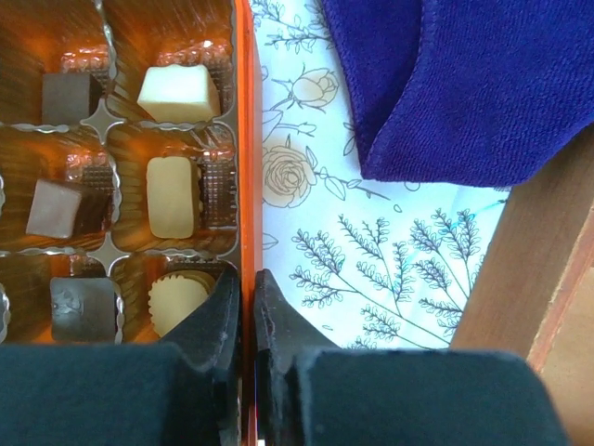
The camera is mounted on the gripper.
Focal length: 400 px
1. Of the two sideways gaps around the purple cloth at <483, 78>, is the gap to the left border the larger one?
Yes.
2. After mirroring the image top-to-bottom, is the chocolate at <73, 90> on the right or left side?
Left.
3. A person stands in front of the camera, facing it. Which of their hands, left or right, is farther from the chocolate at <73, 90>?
Left.
